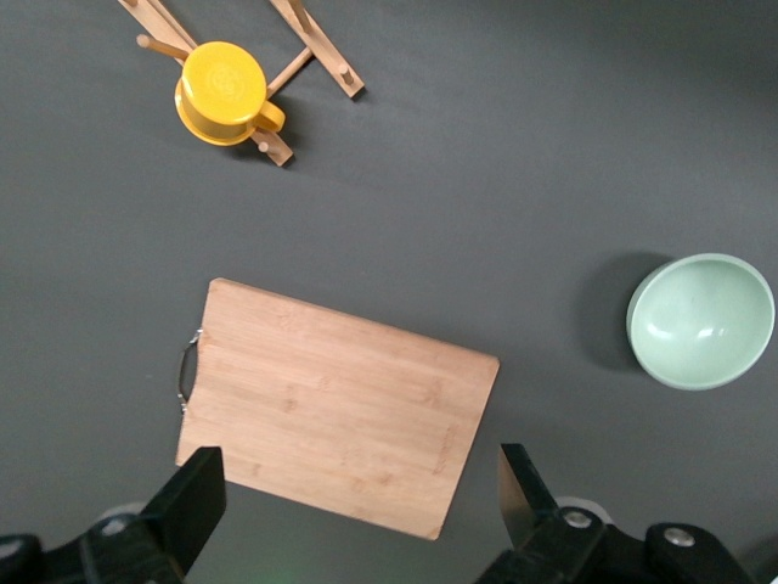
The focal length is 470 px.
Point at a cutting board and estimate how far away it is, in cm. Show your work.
Pixel: (338, 413)
Edges: (197, 371), (468, 450)
Span in the image = sqrt((468 - 197)**2 + (450 - 371)**2) = 282 px
Actual span ~ 32.8 cm
Distance = focal length * actual span / span in the image = 470 * 32.8 / 282 = 54.7 cm
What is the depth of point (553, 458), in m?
0.554
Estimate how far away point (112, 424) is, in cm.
57.7
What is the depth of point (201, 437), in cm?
56.4
